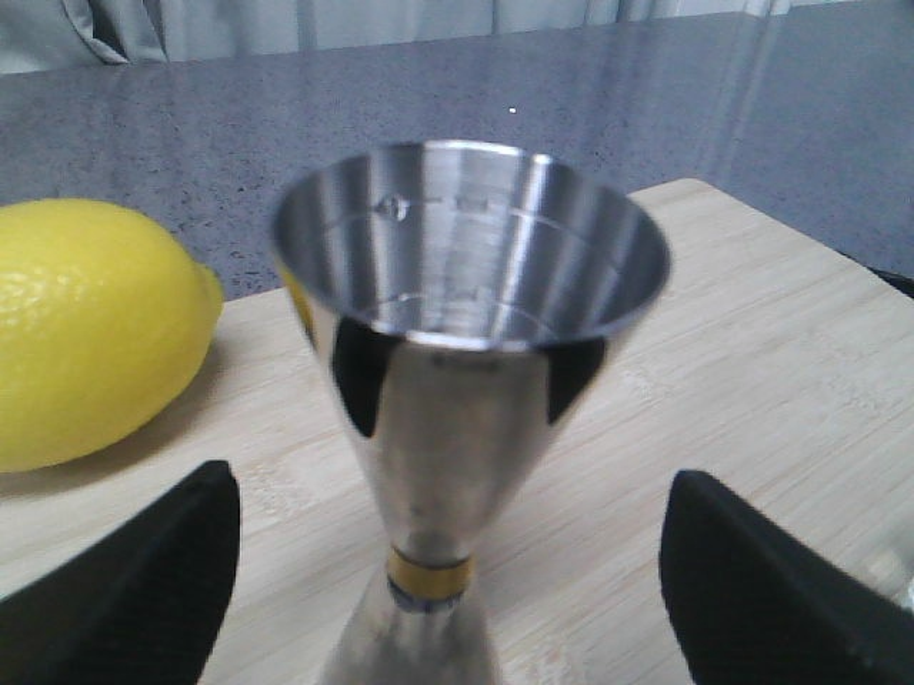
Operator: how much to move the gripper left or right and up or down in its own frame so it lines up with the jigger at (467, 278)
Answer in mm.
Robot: Right 2 millimetres, up 39 millimetres.
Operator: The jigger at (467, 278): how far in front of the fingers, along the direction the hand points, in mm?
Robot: Approx. 6 millimetres.
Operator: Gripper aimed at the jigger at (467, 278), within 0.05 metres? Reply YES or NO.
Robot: YES
